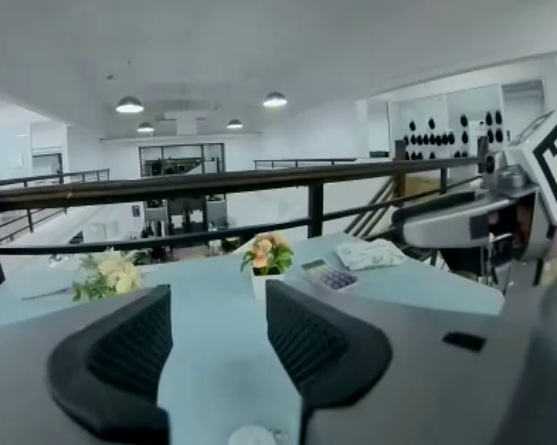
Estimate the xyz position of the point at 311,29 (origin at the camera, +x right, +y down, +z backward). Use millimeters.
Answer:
(757, -3082, -2736)

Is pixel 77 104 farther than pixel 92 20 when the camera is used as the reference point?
Yes

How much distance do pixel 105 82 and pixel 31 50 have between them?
1951mm

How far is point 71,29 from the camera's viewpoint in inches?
50.21

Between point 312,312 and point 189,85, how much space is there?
547.2cm

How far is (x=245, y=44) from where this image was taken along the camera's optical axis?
3.021 m

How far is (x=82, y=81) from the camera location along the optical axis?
230.7cm

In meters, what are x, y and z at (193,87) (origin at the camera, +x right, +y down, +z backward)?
(-1.900, -3.225, -4.140)

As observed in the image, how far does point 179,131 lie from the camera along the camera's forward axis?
5.171 meters

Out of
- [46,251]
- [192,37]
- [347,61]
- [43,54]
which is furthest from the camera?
[347,61]

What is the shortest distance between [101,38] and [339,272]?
13.662 ft

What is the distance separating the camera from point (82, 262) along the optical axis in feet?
1.297

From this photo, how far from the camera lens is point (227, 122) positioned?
19.082 ft

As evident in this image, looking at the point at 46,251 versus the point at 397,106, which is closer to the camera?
the point at 46,251

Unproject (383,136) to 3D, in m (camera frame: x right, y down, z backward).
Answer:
(2.412, -1.777, -4.535)

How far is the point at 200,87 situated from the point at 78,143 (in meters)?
3.406

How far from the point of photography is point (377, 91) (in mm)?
3342

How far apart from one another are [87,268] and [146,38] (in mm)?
3892

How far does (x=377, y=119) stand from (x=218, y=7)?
155.19 inches

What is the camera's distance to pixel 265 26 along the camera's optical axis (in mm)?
2620

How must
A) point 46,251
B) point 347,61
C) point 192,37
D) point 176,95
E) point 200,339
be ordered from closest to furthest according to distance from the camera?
1. point 200,339
2. point 46,251
3. point 192,37
4. point 347,61
5. point 176,95

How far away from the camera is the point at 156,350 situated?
0.095 meters

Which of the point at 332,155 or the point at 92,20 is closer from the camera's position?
the point at 92,20
